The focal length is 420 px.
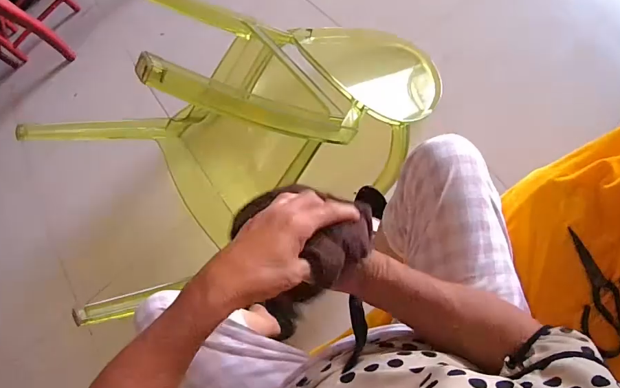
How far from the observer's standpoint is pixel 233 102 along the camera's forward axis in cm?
57.8

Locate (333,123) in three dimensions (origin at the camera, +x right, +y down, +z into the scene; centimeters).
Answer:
(4.5, -13.1, 78.6)

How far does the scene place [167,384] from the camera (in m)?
0.318

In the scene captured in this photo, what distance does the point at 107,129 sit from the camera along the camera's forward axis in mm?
1047

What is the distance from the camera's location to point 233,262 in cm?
33.1

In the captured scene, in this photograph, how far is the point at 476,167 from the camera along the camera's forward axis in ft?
1.697

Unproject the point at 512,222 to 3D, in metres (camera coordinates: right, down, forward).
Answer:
(0.282, 0.040, 0.535)

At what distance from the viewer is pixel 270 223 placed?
0.353m

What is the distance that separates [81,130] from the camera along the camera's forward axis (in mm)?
1028

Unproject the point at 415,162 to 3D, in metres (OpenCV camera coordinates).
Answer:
(0.140, -0.041, 0.548)

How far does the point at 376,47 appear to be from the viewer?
111.8cm

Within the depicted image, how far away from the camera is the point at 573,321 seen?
0.459m

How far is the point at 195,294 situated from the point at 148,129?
86.9 centimetres
